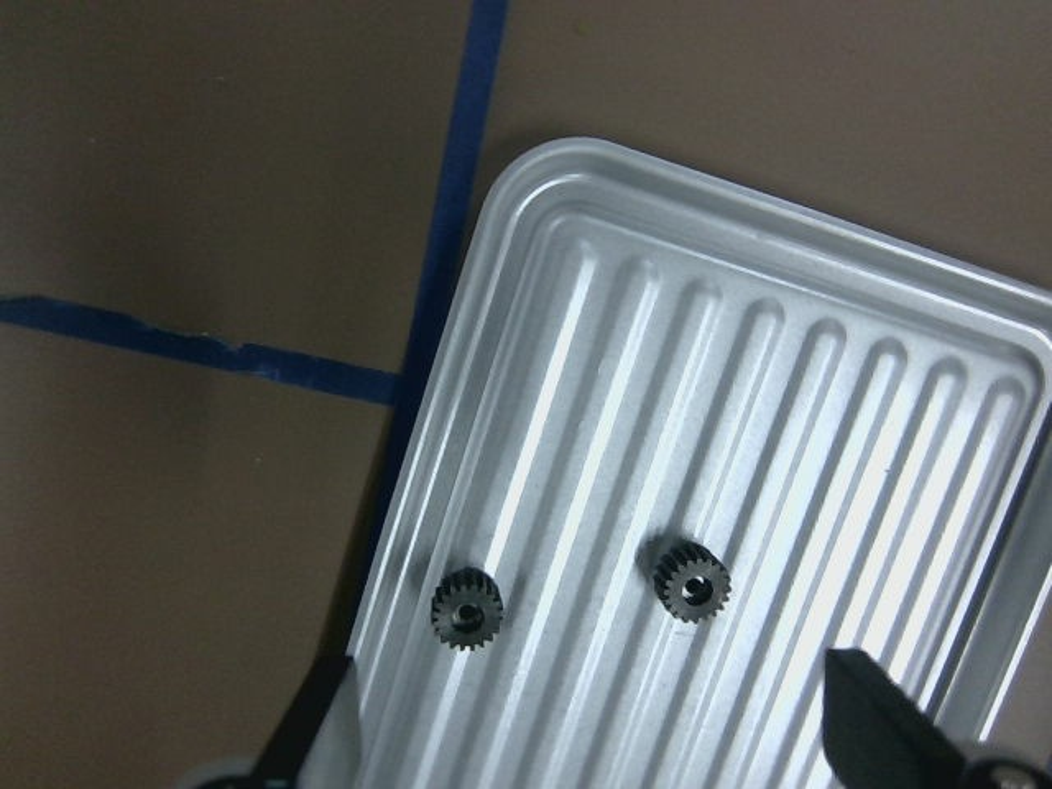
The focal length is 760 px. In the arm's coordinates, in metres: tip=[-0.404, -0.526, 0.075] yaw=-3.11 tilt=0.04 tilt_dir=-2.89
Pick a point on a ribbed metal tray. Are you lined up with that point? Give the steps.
Ribbed metal tray: pixel (788, 377)
Going straight down, the gripper lands at: (559, 565)
Error right in the image ≈ 0.070 m
Error up in the image ≈ 0.057 m
Image right, in the arm's axes = (cos(yaw), sin(yaw)) = (cos(-3.11), sin(-3.11)) = (-1.000, -0.032)
Image up, in the arm's axes = (-sin(yaw), cos(yaw)) = (0.032, -1.000)
Move = error right × image right + error up × image up = 0.070 × (-1.000, -0.032) + 0.057 × (0.032, -1.000) = (-0.068, -0.059) m
Goal = tip + move = (-0.404, -0.526) + (-0.068, -0.059) = (-0.472, -0.585) m
Distance to move = √((-0.068)² + (-0.059)²) = 0.090 m
Lined up (within 0.02 m)? 0.090 ≥ 0.02, so no
